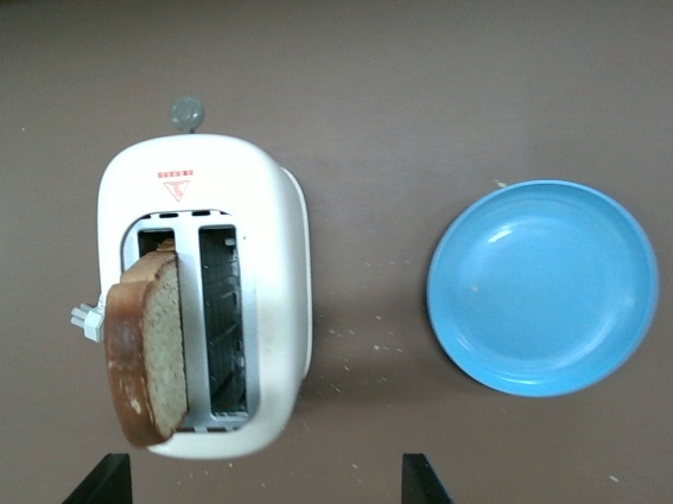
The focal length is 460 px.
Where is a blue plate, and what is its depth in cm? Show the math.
Location: (543, 279)
Edges: (543, 180), (543, 395)
Apparent span = 395 − 180 = 215 px
Real span ≈ 19.8 cm
Distance = focal length × real span ÷ apparent span = 460 × 19.8 ÷ 215 = 42.4 cm
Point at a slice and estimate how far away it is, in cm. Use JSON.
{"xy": [144, 323], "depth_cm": 23.7}
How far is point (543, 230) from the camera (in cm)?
42.4
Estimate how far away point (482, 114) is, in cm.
42.4
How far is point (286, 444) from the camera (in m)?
0.48
